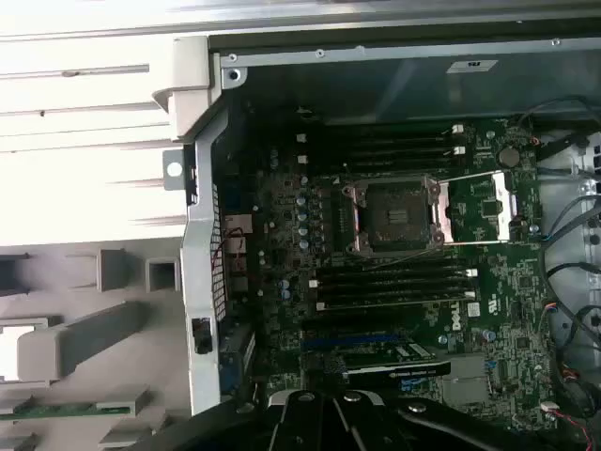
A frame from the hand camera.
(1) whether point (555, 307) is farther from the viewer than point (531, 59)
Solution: yes
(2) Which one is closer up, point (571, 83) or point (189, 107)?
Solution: point (189, 107)
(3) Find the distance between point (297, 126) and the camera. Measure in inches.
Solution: 14.0
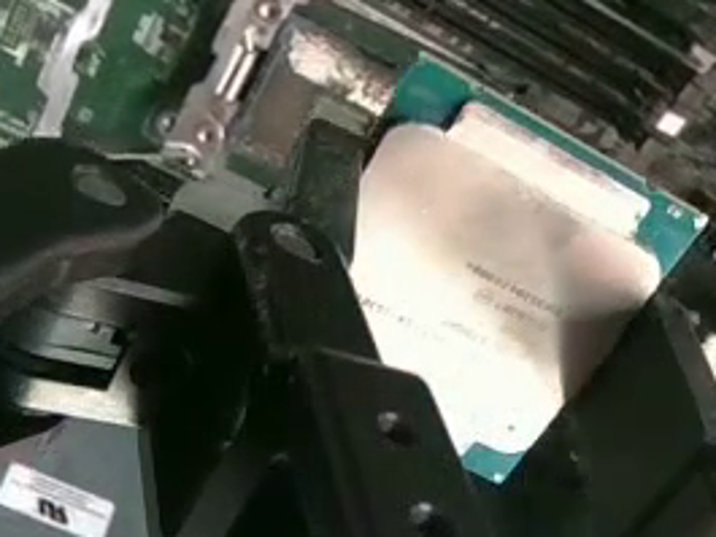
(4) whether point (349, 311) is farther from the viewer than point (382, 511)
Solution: yes
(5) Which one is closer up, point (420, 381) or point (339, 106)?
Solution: point (420, 381)
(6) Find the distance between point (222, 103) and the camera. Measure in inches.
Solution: 13.6
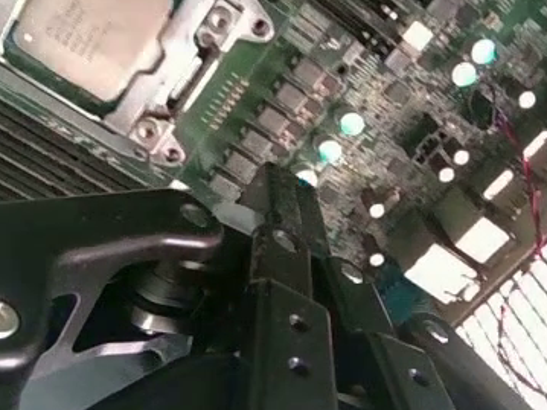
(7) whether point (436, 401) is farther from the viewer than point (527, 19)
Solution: no
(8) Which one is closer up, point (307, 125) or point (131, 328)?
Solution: point (131, 328)
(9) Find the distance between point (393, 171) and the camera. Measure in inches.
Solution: 9.3
